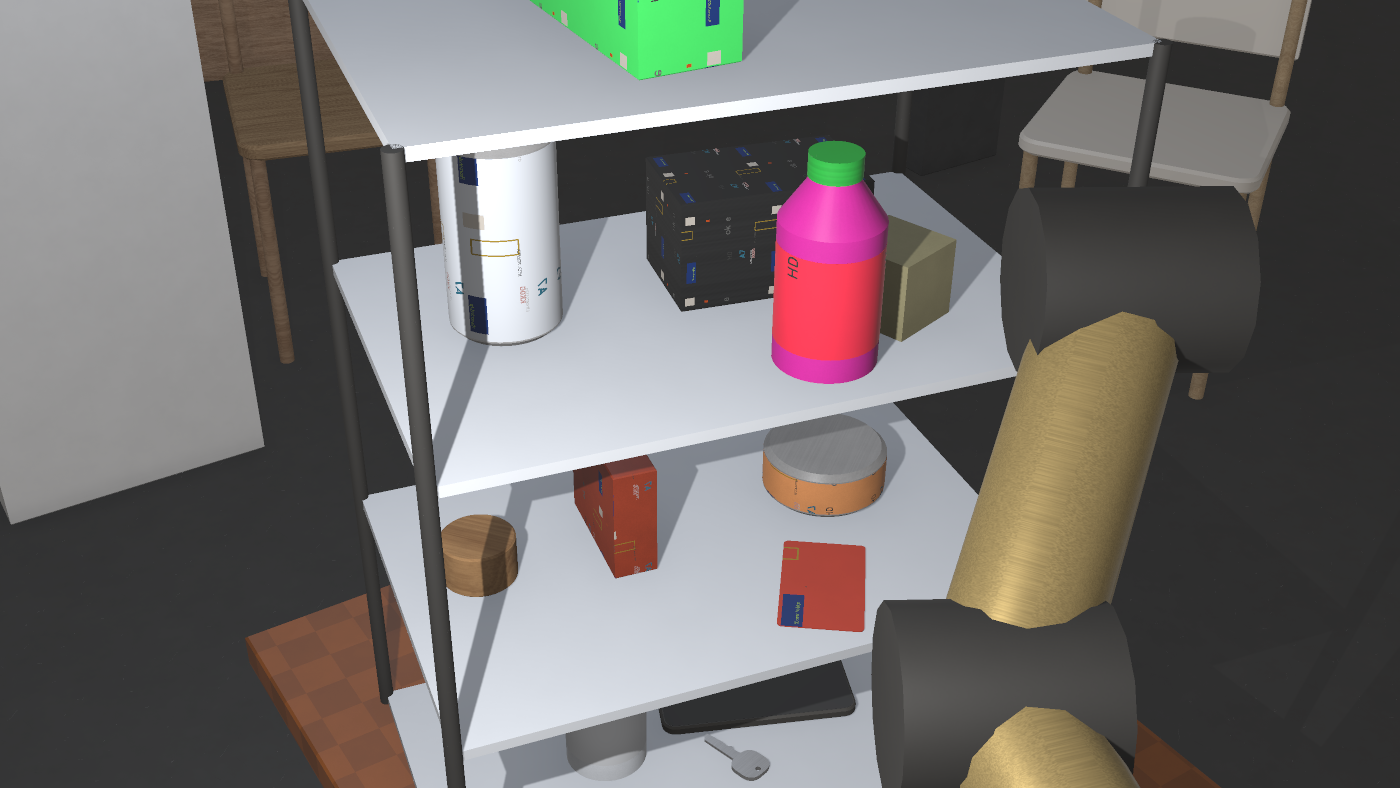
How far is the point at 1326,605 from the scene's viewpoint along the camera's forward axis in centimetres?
249.0

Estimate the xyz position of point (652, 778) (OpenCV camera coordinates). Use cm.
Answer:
(-3.3, 27.1, 110.2)

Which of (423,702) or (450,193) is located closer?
(450,193)

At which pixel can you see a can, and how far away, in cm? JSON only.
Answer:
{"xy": [502, 243], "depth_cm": 85.4}

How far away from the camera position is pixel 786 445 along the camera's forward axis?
1071 millimetres

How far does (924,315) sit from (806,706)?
1.216 ft

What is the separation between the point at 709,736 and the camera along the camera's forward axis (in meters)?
1.13

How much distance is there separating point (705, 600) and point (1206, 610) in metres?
1.70

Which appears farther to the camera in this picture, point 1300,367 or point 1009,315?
point 1300,367

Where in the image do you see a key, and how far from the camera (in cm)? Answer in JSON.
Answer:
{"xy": [741, 760], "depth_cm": 111.3}

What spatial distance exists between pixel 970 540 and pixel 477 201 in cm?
36.1

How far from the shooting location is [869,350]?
86.3 cm

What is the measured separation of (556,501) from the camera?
3.520 feet

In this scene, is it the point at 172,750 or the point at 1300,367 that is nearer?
the point at 172,750

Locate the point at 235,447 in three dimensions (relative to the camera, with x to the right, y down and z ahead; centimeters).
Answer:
(-83.0, 9.6, 279.6)

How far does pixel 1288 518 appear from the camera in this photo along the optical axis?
2685mm

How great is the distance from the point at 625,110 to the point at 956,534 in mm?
448

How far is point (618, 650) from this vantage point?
945mm

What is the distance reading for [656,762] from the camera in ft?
3.66
